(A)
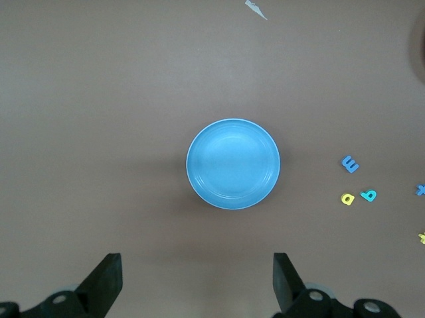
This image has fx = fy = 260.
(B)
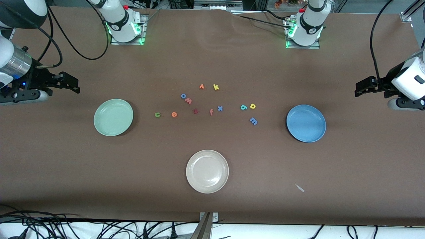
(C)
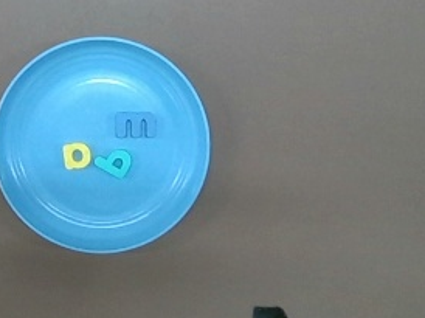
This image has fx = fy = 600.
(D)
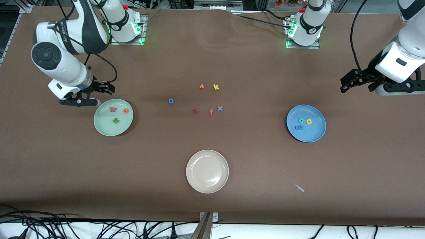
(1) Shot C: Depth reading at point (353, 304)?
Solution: 63.0 cm
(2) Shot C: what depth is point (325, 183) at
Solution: 60.5 cm
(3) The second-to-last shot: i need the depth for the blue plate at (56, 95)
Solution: 54.0 cm
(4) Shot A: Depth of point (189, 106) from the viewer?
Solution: 54.4 cm
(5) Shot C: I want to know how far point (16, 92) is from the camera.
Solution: 52.2 cm
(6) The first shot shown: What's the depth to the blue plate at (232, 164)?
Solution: 56.2 cm
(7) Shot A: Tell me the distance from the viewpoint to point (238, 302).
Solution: 63.8 cm
